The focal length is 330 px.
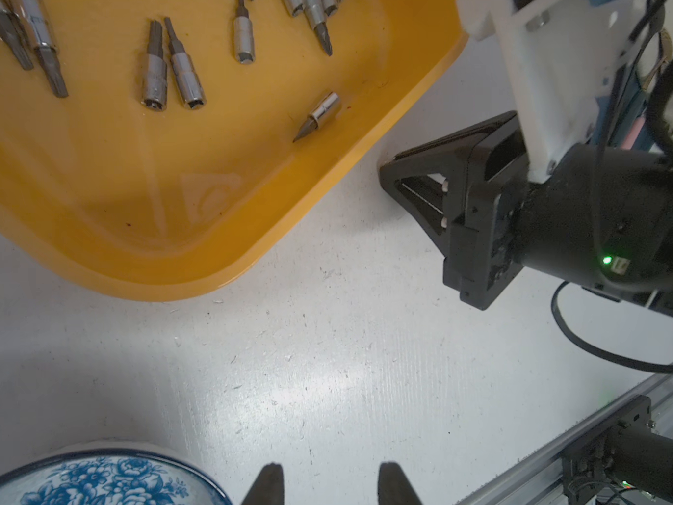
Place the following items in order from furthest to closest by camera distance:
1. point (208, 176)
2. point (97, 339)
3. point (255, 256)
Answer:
point (208, 176), point (97, 339), point (255, 256)

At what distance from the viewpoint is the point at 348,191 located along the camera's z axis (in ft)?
0.771

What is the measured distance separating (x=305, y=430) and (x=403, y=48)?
0.809ft

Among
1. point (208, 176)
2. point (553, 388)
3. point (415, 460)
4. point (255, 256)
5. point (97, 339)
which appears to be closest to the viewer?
point (255, 256)

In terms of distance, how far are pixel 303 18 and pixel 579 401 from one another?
47.7cm

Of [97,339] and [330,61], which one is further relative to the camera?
[330,61]

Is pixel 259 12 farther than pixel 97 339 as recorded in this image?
Yes

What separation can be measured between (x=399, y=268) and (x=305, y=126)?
0.120m

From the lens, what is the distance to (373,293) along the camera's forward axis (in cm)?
24.6

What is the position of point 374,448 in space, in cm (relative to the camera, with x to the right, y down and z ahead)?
(2.8, 14.1, 24.7)

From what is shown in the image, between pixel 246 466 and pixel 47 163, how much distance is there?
18.7 cm

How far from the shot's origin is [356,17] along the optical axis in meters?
0.239

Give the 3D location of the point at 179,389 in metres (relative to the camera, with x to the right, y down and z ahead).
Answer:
(-0.088, 0.072, 0.171)

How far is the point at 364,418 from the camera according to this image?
0.242 metres

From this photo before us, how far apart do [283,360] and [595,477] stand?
41.4 cm

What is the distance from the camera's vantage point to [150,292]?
4.21 inches

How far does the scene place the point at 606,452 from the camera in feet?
1.321

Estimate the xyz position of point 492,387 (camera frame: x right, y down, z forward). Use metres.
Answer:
(0.146, 0.121, 0.324)

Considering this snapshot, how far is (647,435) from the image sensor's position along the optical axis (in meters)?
0.395

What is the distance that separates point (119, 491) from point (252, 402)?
77 mm

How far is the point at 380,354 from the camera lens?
0.819 feet

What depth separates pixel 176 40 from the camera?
0.553 feet

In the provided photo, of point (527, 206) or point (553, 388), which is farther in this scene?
point (553, 388)
